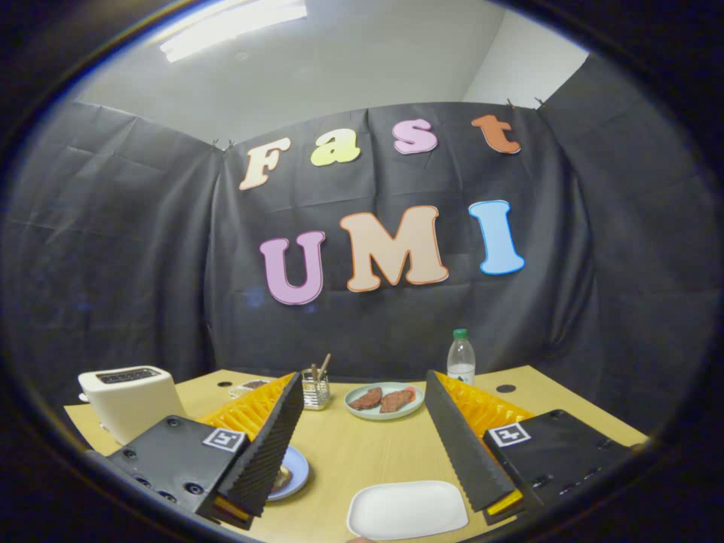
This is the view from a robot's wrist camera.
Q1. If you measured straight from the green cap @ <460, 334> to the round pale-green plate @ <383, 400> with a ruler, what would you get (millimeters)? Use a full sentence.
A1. The distance of the green cap @ <460, 334> from the round pale-green plate @ <383, 400> is about 282 millimetres.

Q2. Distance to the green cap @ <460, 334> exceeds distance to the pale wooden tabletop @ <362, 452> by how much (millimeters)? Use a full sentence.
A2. How much farther the green cap @ <460, 334> is than the pale wooden tabletop @ <362, 452> from the camera: 143 millimetres.

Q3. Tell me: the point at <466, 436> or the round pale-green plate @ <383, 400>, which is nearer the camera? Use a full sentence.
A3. Comparing the point at <466, 436> and the round pale-green plate @ <383, 400>, the smaller distance from the camera belongs to the point at <466, 436>.

